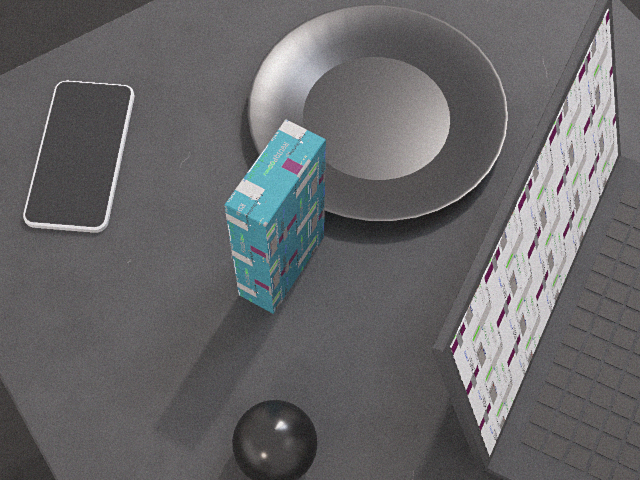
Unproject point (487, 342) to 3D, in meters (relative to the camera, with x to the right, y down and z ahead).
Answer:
(0.120, 0.073, 0.731)

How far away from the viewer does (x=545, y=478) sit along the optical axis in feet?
2.659

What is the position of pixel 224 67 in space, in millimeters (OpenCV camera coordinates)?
(-94, -170, 1005)

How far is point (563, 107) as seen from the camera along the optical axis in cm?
75.2

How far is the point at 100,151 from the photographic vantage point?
3.118 ft

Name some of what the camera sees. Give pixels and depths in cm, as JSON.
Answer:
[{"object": "ball", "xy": [274, 441], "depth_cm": 76.8}, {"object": "box", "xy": [278, 215], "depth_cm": 75.6}]

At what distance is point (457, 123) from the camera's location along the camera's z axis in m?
0.969

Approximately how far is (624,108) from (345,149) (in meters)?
0.274

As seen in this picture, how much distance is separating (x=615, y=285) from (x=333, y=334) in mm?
248

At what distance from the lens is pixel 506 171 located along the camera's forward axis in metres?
0.953

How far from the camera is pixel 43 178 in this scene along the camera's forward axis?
0.937 meters

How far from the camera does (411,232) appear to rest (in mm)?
923

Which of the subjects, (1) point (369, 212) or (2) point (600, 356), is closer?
(2) point (600, 356)

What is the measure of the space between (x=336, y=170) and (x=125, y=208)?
197 millimetres

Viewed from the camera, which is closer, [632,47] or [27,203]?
[27,203]

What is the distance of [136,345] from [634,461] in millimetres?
421

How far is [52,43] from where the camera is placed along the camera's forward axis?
6.283ft

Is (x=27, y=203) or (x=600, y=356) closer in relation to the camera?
(x=600, y=356)
